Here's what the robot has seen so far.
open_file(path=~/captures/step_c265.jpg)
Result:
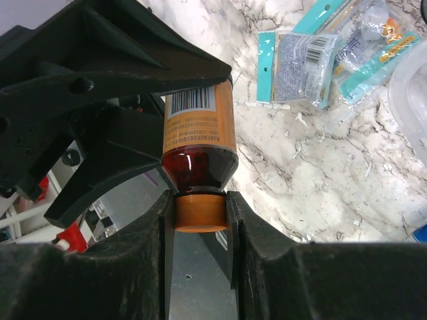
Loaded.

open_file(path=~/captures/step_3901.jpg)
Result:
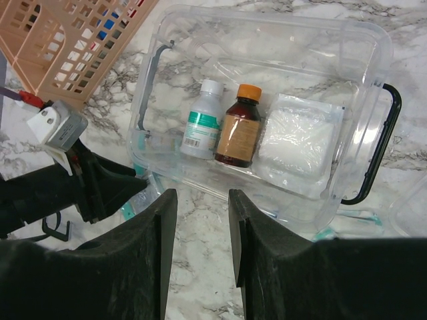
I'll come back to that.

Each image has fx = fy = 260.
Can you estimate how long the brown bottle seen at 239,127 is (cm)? 9.8
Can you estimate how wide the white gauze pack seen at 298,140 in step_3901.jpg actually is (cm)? 8.5
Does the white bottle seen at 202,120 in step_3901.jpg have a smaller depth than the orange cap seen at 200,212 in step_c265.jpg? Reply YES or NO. NO
